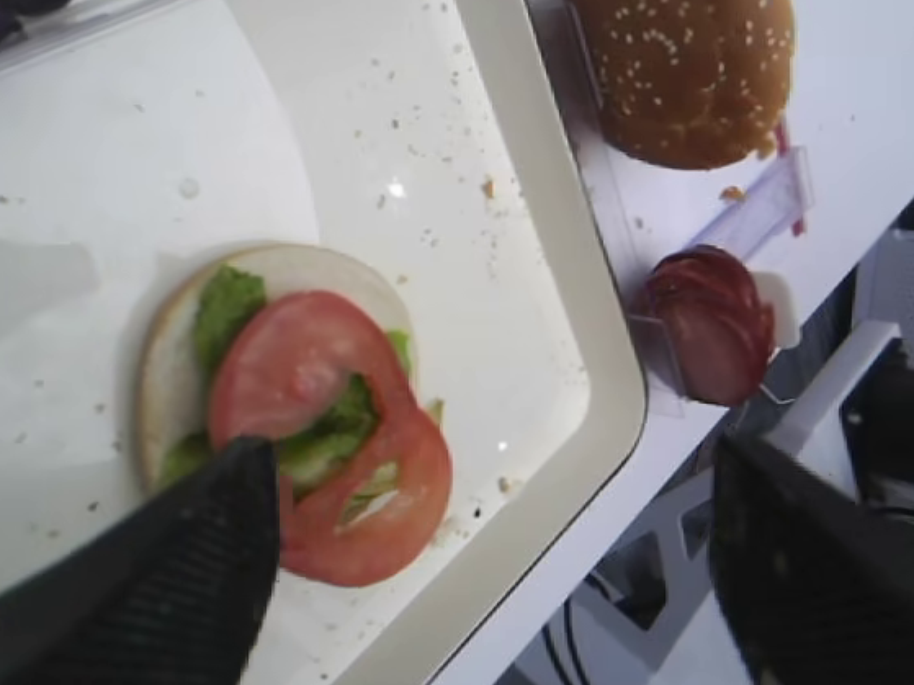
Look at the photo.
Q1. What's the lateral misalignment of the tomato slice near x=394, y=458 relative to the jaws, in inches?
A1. Left by 1.1 in

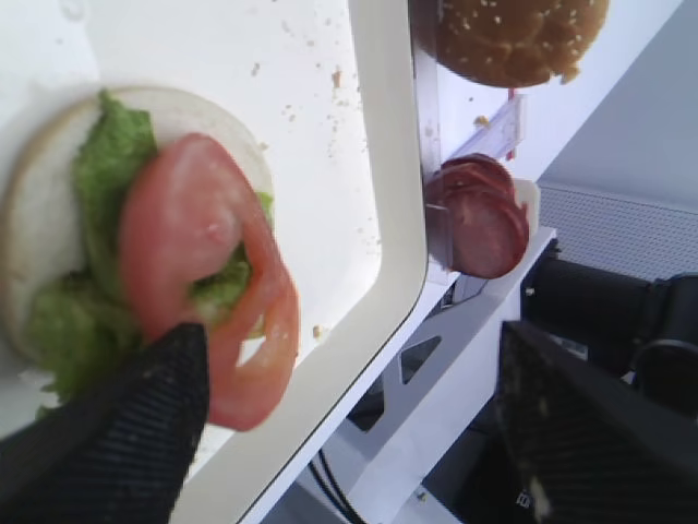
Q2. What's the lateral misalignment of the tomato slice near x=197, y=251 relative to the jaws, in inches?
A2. Left by 1.6 in

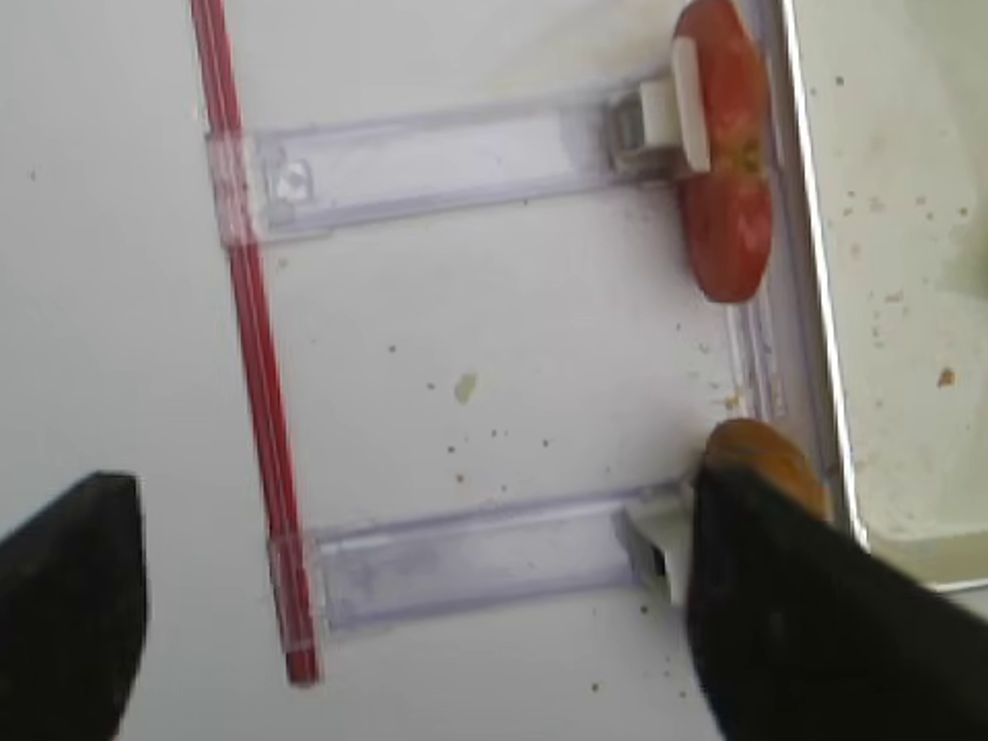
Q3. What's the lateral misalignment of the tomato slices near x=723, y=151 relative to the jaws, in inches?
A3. Right by 3.6 in

